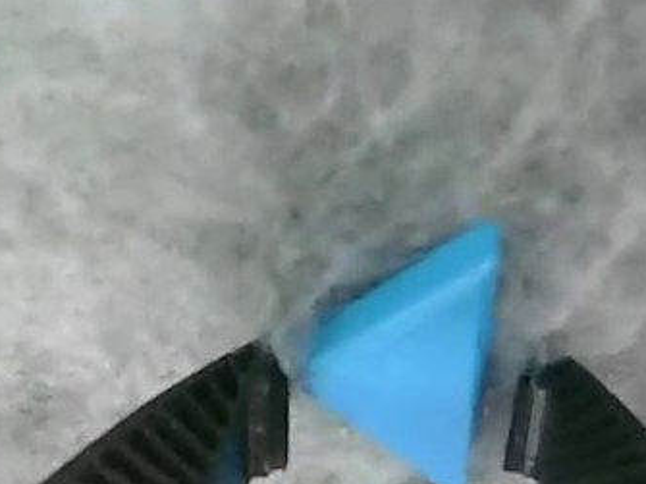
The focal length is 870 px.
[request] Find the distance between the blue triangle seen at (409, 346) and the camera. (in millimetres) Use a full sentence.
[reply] The camera sees the blue triangle seen at (409, 346) at a depth of 106 millimeters.
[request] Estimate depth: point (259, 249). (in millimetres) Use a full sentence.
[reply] Point (259, 249) sits 105 millimeters from the camera.
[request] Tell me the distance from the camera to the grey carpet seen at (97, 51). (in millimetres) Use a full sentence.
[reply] In camera coordinates, the grey carpet seen at (97, 51) has a depth of 91 millimeters.
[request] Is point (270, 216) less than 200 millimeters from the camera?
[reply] Yes.
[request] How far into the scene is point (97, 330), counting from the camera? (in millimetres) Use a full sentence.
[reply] The camera sees point (97, 330) at a depth of 115 millimeters.
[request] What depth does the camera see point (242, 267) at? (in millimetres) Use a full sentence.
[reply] The distance between the lens and point (242, 267) is 107 millimeters.
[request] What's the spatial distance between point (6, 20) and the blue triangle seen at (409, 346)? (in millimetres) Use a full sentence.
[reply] Going straight from point (6, 20) to the blue triangle seen at (409, 346) covers 58 millimeters.
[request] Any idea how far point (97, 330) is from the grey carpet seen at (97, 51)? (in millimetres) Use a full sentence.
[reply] The actual distance between point (97, 330) and the grey carpet seen at (97, 51) is close to 41 millimeters.
